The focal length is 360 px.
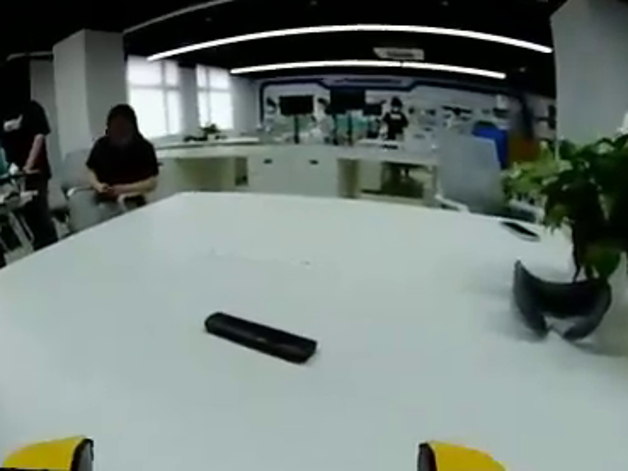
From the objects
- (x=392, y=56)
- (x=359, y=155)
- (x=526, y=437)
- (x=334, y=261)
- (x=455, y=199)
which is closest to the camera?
(x=526, y=437)

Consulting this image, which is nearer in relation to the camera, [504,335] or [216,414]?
[216,414]

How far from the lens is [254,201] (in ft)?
3.81

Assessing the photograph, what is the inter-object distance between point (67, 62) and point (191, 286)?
12.082 ft

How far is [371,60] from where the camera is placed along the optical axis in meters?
4.87

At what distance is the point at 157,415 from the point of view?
29.2cm

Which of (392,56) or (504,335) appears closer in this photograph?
(504,335)

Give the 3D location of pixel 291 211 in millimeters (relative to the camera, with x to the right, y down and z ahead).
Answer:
(-63, -68, 1031)

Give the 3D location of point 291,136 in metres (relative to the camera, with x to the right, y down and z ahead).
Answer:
(-0.277, -1.376, 4.886)

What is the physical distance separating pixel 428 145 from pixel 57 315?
9.784 ft

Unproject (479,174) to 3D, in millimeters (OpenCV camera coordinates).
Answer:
(879, -333, 1748)

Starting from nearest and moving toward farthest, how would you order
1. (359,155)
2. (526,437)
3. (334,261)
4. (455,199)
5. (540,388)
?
(526,437), (540,388), (334,261), (455,199), (359,155)

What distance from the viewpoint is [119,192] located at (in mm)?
1864

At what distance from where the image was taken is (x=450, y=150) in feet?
5.89

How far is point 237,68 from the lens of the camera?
516.3 centimetres

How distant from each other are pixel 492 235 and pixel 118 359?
35.29 inches

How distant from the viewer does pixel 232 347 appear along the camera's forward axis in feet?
1.35

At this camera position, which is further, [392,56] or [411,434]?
[392,56]

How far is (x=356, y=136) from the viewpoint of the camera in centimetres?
487.6

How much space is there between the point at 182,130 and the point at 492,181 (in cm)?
452.3

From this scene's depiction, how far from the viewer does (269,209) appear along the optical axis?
104.9 centimetres

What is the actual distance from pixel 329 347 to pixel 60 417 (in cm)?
31.8

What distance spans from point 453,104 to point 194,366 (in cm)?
531.6
